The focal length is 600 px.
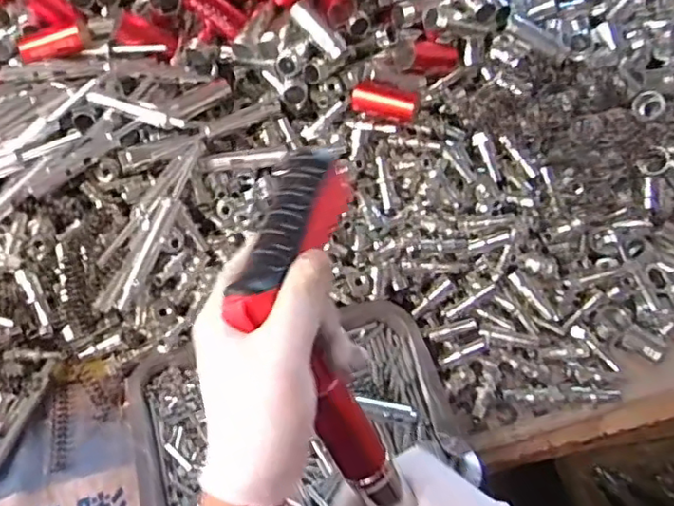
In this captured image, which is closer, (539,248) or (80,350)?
(80,350)

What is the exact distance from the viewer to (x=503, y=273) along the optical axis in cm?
57.4

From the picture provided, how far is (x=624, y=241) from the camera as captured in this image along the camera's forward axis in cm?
61.6

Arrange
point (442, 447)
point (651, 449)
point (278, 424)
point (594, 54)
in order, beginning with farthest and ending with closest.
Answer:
point (651, 449) > point (594, 54) > point (442, 447) > point (278, 424)

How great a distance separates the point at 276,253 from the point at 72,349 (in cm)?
30.1

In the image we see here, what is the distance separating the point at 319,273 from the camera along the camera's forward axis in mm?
292

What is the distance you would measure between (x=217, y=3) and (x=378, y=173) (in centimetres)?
22.7

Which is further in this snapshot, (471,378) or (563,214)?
(563,214)

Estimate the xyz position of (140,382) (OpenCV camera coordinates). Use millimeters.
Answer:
(-165, 108, 495)

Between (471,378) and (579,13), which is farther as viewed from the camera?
(579,13)

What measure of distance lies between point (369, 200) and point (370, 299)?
9.2 cm

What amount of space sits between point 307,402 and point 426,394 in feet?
0.832

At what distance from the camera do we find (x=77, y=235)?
1.706ft

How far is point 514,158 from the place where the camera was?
24.10 inches

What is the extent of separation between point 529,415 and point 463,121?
28.8 cm

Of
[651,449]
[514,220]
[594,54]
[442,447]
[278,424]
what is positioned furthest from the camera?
[651,449]

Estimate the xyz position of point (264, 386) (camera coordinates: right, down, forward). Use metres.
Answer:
(-0.035, 0.064, 0.287)

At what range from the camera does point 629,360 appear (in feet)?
1.924

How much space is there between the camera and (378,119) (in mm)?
588

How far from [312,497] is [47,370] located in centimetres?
24.6

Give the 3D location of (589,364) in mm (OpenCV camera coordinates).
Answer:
(230, 101, 572)

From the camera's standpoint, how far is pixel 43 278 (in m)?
0.503

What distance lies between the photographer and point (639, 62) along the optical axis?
0.689 m
